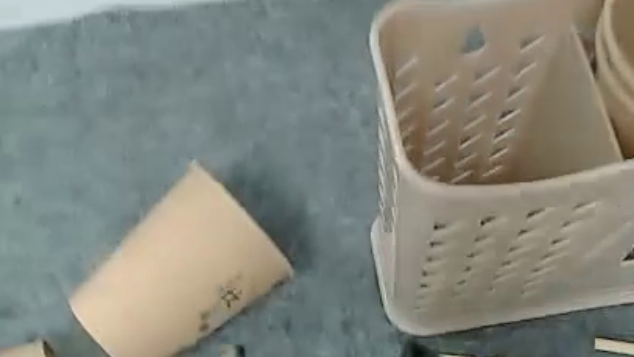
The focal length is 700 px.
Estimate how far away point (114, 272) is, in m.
0.327
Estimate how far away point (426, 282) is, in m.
0.281
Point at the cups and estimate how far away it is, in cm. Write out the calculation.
Pixel: (183, 275)
Endpoints: (100, 344), (246, 214)
Size in pixels = sqrt((246 - 100)^2 + (344 - 214)^2) = 195 px
Actual size ≈ 9.0 cm
Distance from the camera = focal length * actual size / size in pixels = 700 * 9.0 / 195 = 32.3 cm
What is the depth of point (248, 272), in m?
0.326
